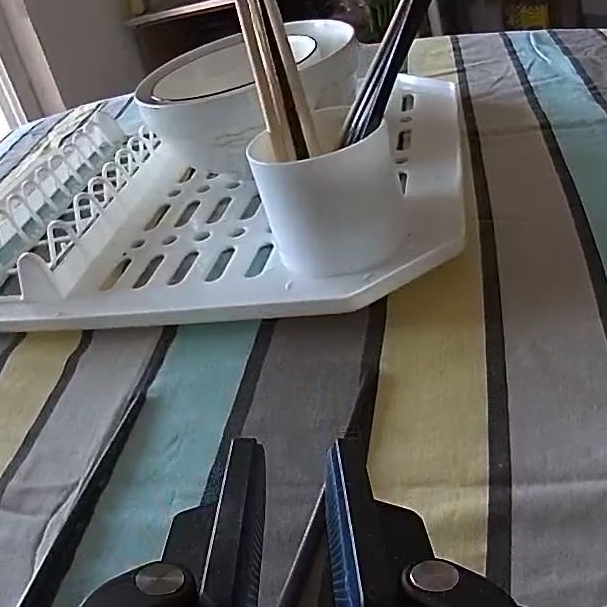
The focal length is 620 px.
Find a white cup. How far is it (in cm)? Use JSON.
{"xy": [335, 208], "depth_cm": 26.9}
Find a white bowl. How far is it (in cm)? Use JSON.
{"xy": [202, 104], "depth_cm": 34.0}
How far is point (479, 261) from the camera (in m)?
0.290
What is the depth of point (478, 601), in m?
0.072
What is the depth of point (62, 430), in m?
0.267
